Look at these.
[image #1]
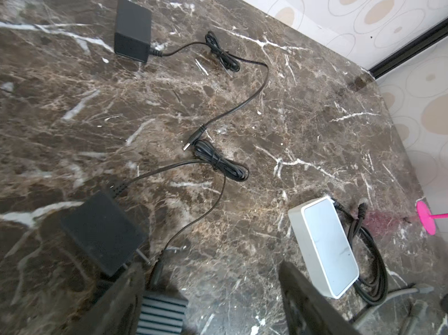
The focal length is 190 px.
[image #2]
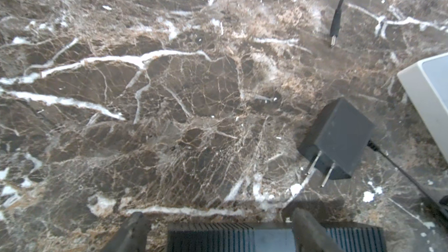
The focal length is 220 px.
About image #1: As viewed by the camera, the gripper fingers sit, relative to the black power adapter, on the right.
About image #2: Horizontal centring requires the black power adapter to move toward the left.
